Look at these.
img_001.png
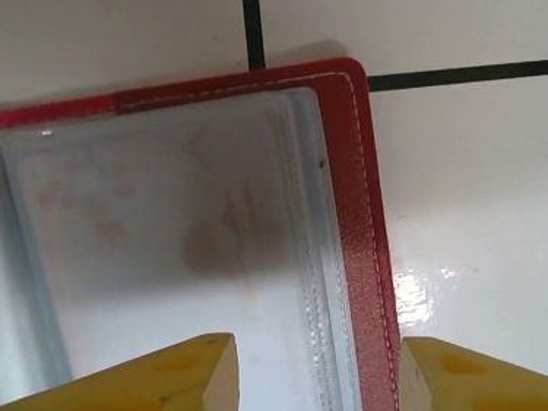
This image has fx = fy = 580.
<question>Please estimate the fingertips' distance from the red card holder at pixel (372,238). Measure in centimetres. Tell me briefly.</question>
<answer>Around 5.3 centimeters to the red card holder at pixel (372,238).</answer>
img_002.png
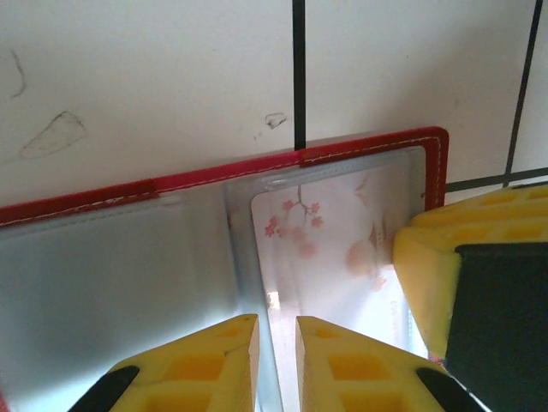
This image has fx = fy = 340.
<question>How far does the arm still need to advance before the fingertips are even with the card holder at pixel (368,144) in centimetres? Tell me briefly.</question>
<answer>About 4.1 centimeters.</answer>
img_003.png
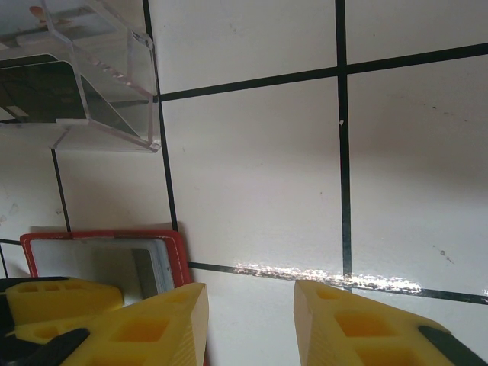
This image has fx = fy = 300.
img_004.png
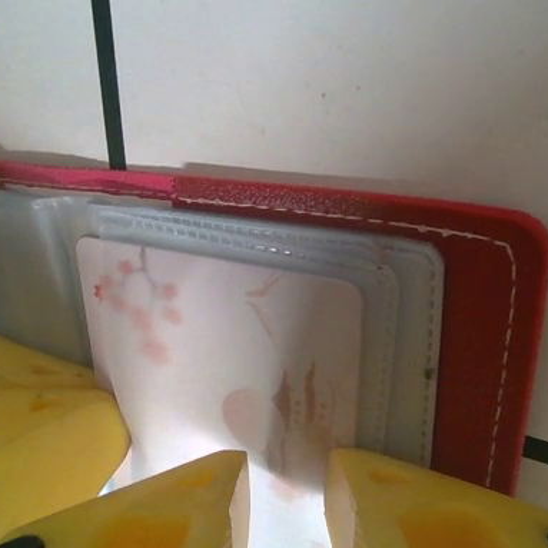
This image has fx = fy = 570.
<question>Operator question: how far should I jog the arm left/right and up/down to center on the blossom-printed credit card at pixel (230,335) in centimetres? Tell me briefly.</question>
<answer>Just 1.0 centimeters to the left and 2.0 centimeters up.</answer>
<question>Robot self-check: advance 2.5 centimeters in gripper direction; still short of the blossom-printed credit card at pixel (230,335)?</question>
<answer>no</answer>
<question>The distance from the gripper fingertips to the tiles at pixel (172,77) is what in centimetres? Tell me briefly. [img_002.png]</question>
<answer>My estimate: 7.3 centimeters.</answer>
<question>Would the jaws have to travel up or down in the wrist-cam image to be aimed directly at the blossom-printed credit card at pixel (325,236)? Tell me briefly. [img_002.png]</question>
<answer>Needs to go up.</answer>
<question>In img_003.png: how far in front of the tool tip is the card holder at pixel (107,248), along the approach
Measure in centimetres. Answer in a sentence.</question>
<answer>The card holder at pixel (107,248) is 9.2 centimeters ahead.</answer>
